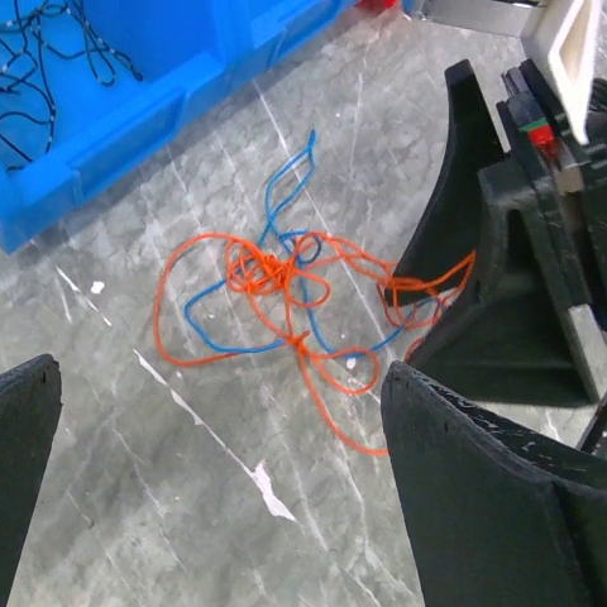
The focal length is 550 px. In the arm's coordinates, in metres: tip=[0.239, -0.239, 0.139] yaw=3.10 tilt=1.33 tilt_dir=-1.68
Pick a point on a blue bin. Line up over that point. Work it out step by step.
Blue bin: at (201, 44)
Going straight down, the gripper lands at: (159, 449)
Offset right in the picture ≈ -0.001 m
Offset up in the picture ≈ 0.193 m
Picture right, in the arm's axes = (cos(yaw), sin(yaw)) = (cos(3.10), sin(3.10)) = (-0.999, 0.042)
Picture up, in the arm's axes = (-sin(yaw), cos(yaw)) = (-0.042, -0.999)
Move = offset right · picture right + offset up · picture up = -0.001 · (-0.999, 0.042) + 0.193 · (-0.042, -0.999) = (-0.007, -0.193) m
Goal = tip + move = (0.239, -0.239) + (-0.007, -0.193) = (0.232, -0.432) m
Distance to move = √((-0.007)² + (-0.193)²) = 0.193 m
Already lined up (within 0.02 m)? 0.193 ≥ 0.02, so no
